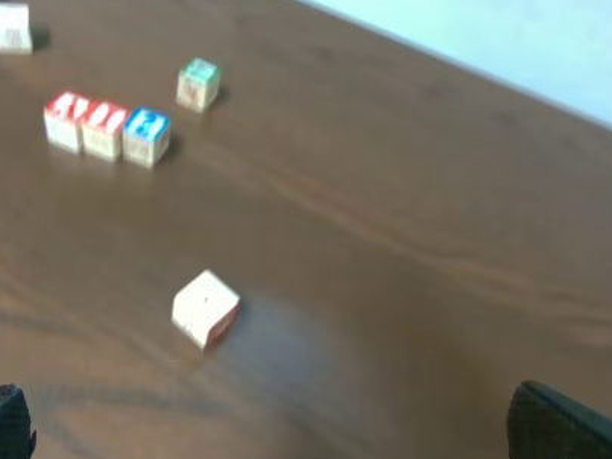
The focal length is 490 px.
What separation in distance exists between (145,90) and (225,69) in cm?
9.4

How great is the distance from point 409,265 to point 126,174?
9.57 inches

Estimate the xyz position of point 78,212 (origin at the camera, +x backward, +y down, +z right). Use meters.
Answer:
(-0.358, -0.013, -0.172)

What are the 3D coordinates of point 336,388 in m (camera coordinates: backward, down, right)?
(-0.329, 0.106, 0.019)

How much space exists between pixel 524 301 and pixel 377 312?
0.446 feet

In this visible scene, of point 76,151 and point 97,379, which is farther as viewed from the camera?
point 76,151

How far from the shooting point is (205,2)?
588 millimetres

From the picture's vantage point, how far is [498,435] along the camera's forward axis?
0.340 metres

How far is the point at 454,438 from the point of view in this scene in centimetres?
33.0

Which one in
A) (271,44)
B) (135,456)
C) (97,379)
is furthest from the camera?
(271,44)

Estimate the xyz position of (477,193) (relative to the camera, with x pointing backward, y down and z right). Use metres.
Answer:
(-0.496, -0.034, 0.165)

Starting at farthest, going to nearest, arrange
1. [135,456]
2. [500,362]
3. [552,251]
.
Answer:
[552,251]
[500,362]
[135,456]

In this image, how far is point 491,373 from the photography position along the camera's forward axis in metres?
0.370

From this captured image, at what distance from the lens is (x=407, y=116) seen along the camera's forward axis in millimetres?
548

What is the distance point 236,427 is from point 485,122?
44.7 cm

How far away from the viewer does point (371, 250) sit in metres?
0.413

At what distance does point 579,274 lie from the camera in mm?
462

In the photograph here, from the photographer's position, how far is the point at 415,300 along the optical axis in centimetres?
39.3

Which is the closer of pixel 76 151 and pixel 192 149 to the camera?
pixel 76 151

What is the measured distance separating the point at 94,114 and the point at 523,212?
15.82 inches

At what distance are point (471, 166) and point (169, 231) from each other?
1.046 ft

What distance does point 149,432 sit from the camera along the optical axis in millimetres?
277

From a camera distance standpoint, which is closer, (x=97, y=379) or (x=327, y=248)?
(x=97, y=379)
